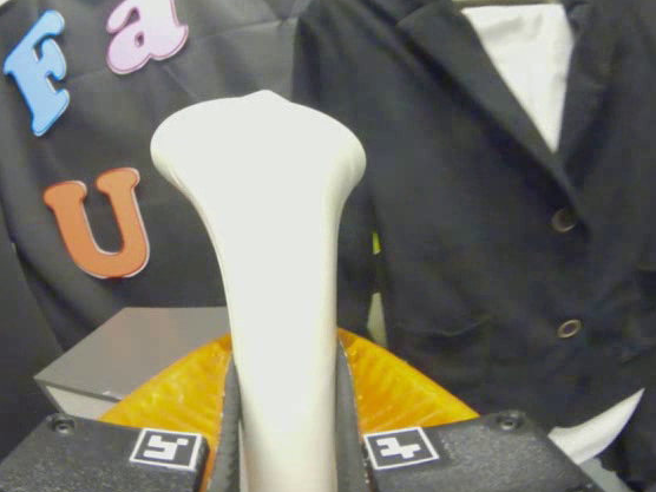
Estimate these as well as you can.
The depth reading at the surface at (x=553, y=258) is 11.2 in.
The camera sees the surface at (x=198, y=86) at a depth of 26.0 in.
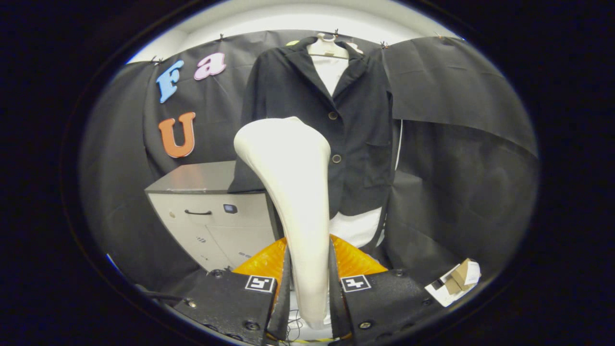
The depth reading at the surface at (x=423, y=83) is 20.6 in.
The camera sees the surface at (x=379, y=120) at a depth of 15.7 in.
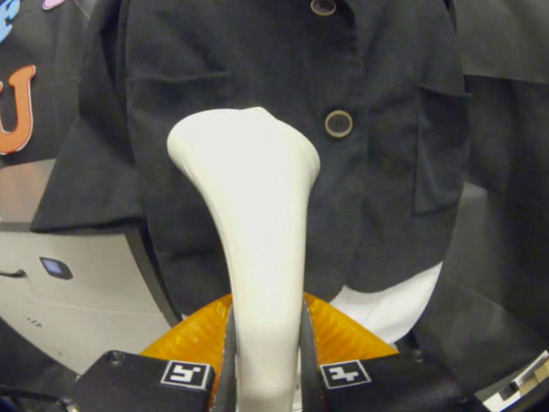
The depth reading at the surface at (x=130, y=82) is 5.7 in.
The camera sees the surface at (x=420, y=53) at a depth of 7.2 in.
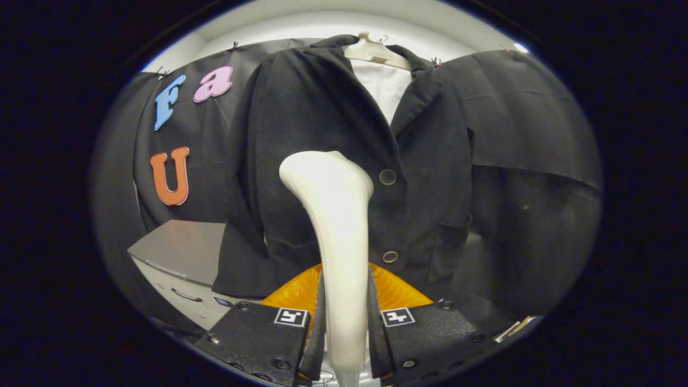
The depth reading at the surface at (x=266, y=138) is 7.1 in.
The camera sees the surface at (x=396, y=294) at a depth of 3.5 in.
